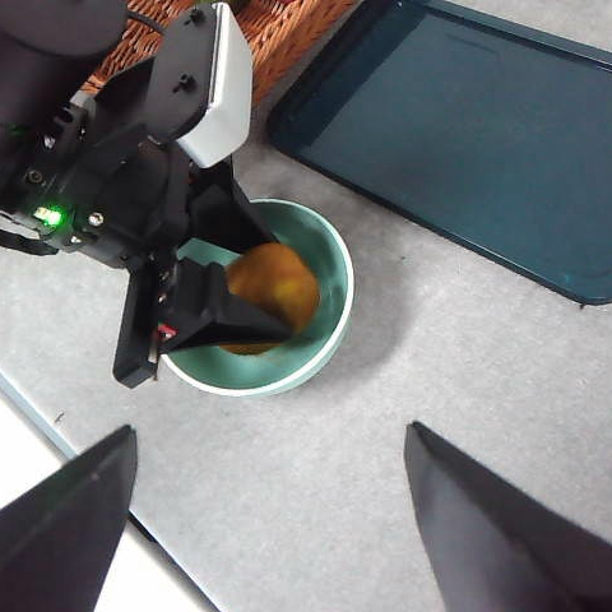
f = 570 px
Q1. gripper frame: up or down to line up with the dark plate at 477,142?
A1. up

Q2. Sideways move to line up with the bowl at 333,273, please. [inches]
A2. right by 1.5 inches

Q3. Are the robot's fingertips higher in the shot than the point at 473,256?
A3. no

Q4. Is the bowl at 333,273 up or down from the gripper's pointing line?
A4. down

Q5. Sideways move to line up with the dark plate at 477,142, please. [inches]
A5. right by 5.3 inches

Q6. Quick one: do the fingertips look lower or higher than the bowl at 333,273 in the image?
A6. lower

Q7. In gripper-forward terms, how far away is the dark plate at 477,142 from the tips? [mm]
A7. 287 millimeters

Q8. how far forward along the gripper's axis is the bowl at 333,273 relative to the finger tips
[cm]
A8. 22.3 centimeters

